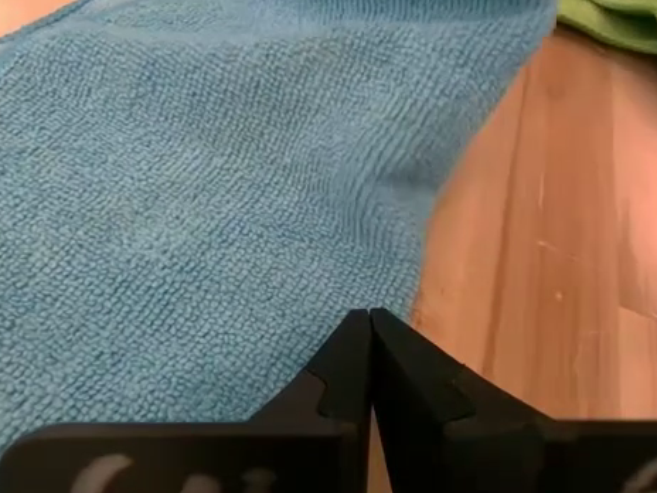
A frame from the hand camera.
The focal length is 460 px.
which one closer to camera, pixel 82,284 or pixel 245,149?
Looks like pixel 82,284.
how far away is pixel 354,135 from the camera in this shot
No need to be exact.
That's 5 inches.
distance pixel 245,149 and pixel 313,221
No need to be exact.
The distance is about 1 inch.
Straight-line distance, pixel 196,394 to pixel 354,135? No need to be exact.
3 inches
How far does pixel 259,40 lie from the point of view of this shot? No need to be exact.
It's 6 inches away.
